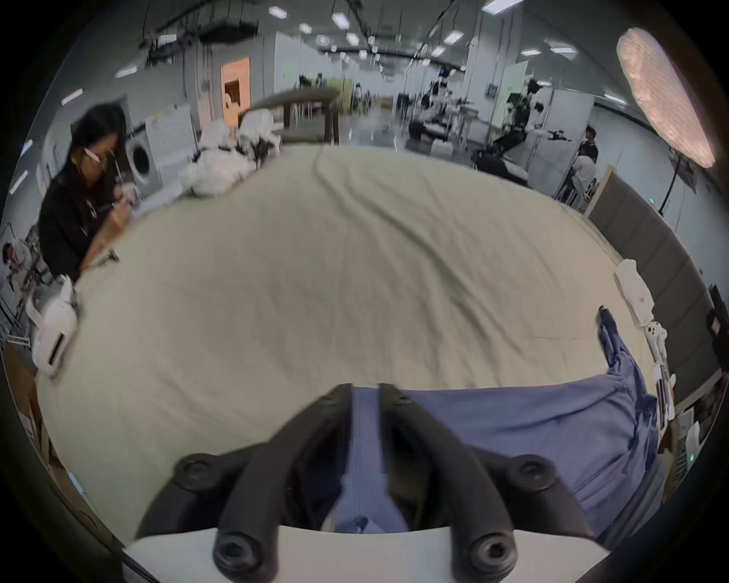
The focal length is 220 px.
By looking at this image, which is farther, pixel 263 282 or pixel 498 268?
pixel 498 268

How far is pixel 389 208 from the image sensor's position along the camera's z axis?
38.7 centimetres

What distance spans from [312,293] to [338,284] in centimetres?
3.3

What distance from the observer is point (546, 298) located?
0.282m

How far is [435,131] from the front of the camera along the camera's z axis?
2.792 m

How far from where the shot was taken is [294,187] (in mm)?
426

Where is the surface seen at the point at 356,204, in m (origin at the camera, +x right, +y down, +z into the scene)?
(-0.015, -0.167, 0.388)

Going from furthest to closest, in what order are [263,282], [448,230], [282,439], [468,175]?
[468,175], [448,230], [263,282], [282,439]

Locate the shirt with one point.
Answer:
(533, 430)

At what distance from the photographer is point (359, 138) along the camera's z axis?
9.511 ft

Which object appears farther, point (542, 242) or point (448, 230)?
point (542, 242)

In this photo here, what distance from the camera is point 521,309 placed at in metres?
0.262

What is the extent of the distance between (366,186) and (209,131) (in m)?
0.651

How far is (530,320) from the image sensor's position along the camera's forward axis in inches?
9.82

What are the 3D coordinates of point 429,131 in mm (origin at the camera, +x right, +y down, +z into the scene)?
(1071, -2653, 2813)

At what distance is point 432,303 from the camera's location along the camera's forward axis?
0.822 feet

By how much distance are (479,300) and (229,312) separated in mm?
314

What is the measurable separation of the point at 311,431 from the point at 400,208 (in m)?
0.400
